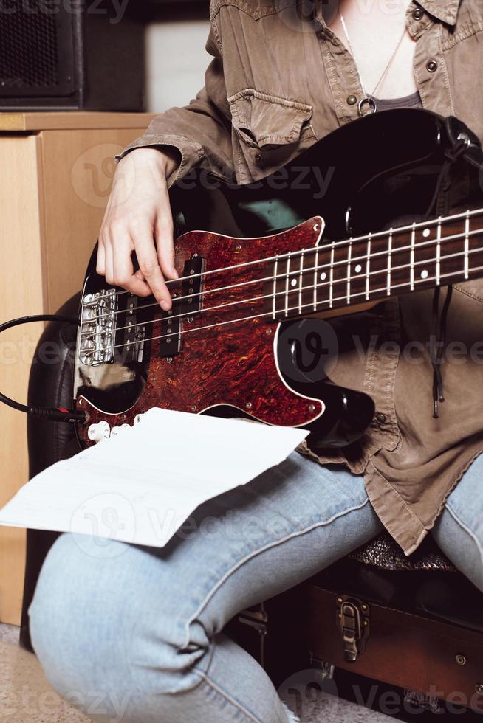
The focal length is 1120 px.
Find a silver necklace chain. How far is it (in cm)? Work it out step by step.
Location: (385, 71)
Edges: (340, 8), (374, 112)
Span in pixels = √((374 − 340)² + (112 − 8)²) = 109 px
Real span ≈ 11.3 cm
Depth = focal length × real span ÷ span in pixels = 1120 × 11.3 ÷ 109 = 116.1 cm
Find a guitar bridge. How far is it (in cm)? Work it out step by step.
Location: (98, 327)
Edges: (94, 365), (103, 289)
Span in pixels = √((103 − 94)² + (365 − 289)²) = 77 px
Real span ≈ 8.8 cm
Depth = focal length × real span ÷ span in pixels = 1120 × 8.8 ÷ 77 = 128.0 cm
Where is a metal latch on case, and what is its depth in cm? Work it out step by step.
Location: (353, 625)
Edges: (350, 596), (356, 659)
Span in pixels = √((356 − 350)² + (659 − 596)²) = 63 px
Real span ≈ 7.1 cm
Depth = focal length × real span ÷ span in pixels = 1120 × 7.1 ÷ 63 = 126.2 cm
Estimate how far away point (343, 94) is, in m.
1.176
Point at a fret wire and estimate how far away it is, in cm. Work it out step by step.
Location: (467, 245)
Edges: (467, 278), (468, 209)
Span in pixels = √((468 − 467)² + (278 − 209)²) = 69 px
Real span ≈ 6.0 cm
Depth = focal length × real span ÷ span in pixels = 1120 × 6.0 ÷ 69 = 97.4 cm
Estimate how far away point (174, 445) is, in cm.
108.3
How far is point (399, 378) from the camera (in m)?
1.112
